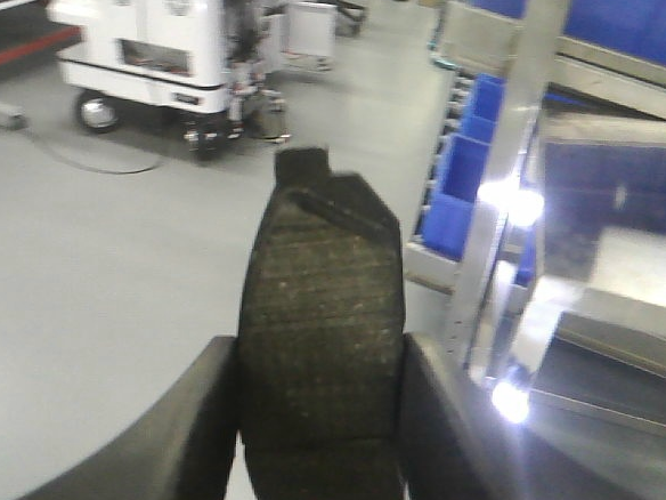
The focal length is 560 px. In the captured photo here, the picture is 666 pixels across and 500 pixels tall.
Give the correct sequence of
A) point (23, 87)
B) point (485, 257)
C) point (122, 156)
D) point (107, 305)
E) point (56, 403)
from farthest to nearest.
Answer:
point (23, 87)
point (122, 156)
point (107, 305)
point (56, 403)
point (485, 257)

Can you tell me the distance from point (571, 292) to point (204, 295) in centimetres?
125.9

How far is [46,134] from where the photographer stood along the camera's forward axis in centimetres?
235.9

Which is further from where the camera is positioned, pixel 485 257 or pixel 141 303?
pixel 141 303

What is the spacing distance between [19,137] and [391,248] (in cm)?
261.4

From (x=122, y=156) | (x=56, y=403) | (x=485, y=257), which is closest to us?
(x=485, y=257)

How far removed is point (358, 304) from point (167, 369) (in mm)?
1416

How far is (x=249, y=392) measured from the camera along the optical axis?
11.3 cm

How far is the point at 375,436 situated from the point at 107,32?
2284 millimetres

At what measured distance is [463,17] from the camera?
3.231ft

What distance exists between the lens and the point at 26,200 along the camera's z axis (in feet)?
6.471

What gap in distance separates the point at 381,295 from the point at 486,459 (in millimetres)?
42

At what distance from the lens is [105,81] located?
219.5 centimetres

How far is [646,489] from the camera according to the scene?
4.076 feet

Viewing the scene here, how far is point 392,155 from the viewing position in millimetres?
2544

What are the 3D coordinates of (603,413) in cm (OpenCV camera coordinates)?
(62.4, 37.7, 133.4)

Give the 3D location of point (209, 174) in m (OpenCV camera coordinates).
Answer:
(-0.490, -0.300, 2.204)

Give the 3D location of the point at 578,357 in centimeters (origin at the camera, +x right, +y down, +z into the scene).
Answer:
(62.7, 27.5, 147.0)

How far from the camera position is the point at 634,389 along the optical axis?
140.3 centimetres

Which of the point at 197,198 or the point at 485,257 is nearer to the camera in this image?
the point at 485,257

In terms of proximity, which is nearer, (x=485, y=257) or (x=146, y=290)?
(x=485, y=257)

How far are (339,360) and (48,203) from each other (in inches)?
83.45

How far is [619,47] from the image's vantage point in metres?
1.018
